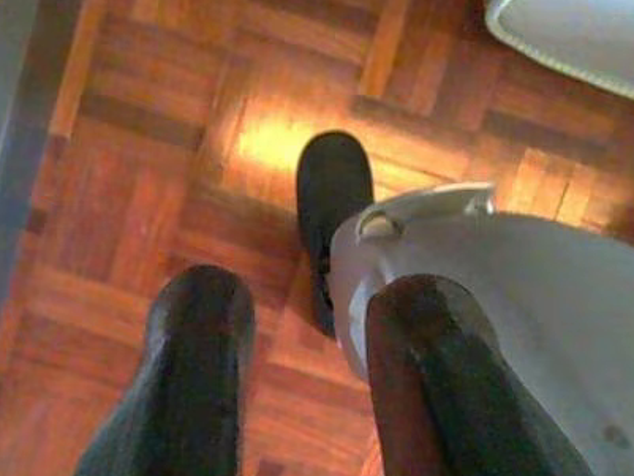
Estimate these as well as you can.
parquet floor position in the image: (165, 177)
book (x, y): Not in this picture.
